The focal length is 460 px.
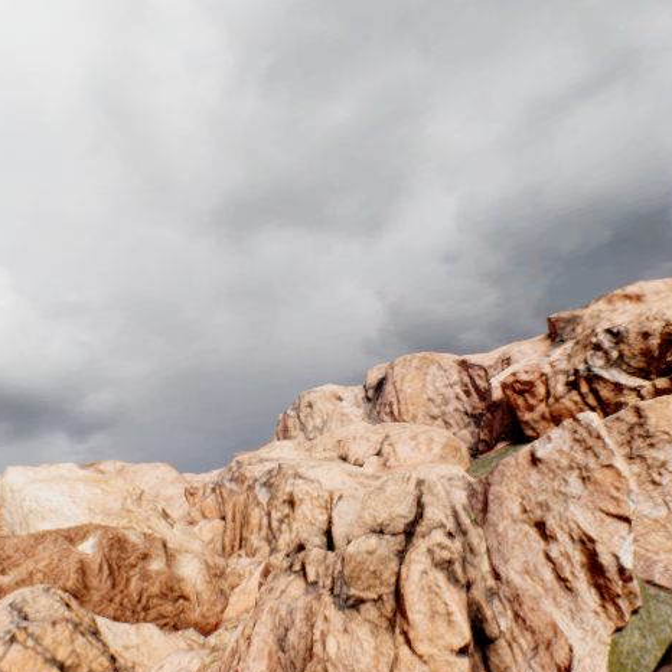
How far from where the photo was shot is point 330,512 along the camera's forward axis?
19796 mm

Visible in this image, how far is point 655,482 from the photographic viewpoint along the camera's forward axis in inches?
584

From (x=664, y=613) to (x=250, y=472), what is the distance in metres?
67.6

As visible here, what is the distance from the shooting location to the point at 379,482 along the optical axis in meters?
18.1

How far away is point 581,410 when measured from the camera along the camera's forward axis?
63.4 metres

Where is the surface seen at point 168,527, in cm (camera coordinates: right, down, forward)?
(-1862, 2155, 4981)

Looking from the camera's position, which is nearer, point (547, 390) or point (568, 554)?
point (568, 554)

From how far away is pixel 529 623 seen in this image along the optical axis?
13.3 m

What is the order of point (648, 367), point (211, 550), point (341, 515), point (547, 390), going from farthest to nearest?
1. point (547, 390)
2. point (648, 367)
3. point (211, 550)
4. point (341, 515)

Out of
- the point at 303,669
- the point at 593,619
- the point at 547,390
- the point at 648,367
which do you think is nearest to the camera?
the point at 593,619

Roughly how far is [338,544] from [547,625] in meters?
8.44

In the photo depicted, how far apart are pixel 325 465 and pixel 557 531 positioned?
53.3 metres

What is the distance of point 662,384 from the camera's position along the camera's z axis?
18323 millimetres

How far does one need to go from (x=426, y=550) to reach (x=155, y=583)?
3349 cm

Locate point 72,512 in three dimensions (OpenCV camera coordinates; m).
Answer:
(-26.66, 18.24, 45.70)

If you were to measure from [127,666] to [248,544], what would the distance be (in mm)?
29594

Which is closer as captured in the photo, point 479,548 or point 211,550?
point 479,548

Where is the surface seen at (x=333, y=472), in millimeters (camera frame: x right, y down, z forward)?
(-282, 19649, 63621)

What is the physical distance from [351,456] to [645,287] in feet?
192

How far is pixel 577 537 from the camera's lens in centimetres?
1355

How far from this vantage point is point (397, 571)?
50.0ft

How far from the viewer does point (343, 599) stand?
15.7m

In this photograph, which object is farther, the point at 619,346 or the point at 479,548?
the point at 619,346
